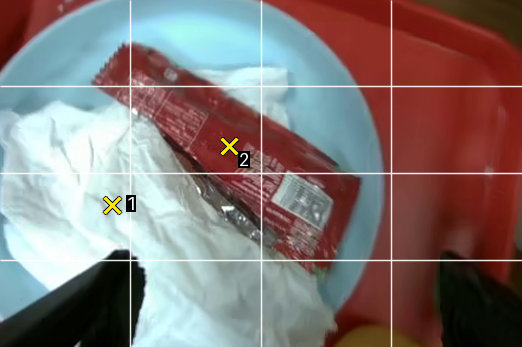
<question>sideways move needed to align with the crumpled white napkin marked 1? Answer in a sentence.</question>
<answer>The lateral shift required before the jaws line up with the crumpled white napkin marked 1 is 8cm left.</answer>
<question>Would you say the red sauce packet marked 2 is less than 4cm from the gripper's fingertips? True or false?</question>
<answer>False.</answer>
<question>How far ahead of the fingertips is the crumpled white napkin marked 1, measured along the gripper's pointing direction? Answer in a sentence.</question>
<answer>Only counting the approach direction, the crumpled white napkin marked 1 is forward of the fingertip plane by 7cm.</answer>
